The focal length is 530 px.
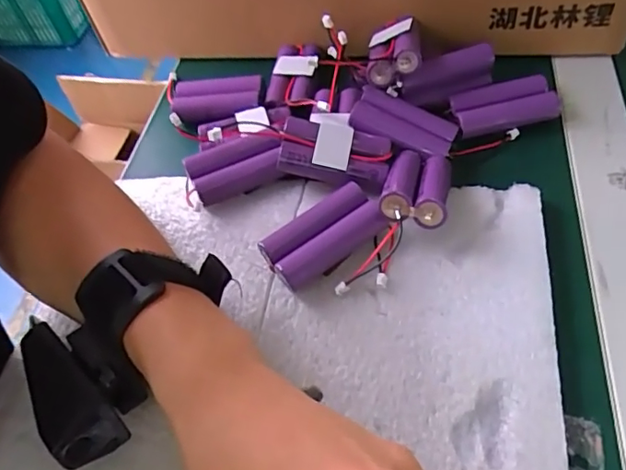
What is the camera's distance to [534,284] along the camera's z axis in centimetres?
27.1

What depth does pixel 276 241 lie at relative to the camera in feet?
0.958

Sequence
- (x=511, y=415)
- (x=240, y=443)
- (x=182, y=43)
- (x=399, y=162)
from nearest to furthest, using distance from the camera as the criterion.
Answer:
(x=240, y=443) < (x=511, y=415) < (x=399, y=162) < (x=182, y=43)

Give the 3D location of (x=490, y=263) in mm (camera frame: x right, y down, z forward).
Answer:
(95, 15, 284)

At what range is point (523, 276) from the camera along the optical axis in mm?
275

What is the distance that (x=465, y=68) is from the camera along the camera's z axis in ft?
1.190

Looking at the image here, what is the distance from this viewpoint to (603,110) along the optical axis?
0.348 m

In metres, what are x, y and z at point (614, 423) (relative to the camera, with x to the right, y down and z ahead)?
(0.137, 0.086, 0.239)

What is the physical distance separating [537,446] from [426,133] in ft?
0.629

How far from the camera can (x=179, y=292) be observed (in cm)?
24.0

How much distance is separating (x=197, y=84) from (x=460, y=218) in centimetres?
22.3

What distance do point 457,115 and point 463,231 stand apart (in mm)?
93

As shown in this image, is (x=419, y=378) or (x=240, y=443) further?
(x=419, y=378)

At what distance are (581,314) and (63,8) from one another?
6.131 feet

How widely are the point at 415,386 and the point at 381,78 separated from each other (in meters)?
0.198

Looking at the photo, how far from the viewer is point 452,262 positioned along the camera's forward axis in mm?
288

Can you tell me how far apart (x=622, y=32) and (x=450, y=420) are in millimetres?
304

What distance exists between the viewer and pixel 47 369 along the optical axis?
0.805ft

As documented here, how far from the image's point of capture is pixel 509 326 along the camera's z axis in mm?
262

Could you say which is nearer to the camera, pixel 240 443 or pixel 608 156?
pixel 240 443

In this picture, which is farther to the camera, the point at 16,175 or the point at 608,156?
the point at 608,156

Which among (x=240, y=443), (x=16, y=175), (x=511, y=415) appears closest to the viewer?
(x=240, y=443)

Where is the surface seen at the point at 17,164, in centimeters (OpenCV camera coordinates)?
(-15.7, -3.7, 28.9)
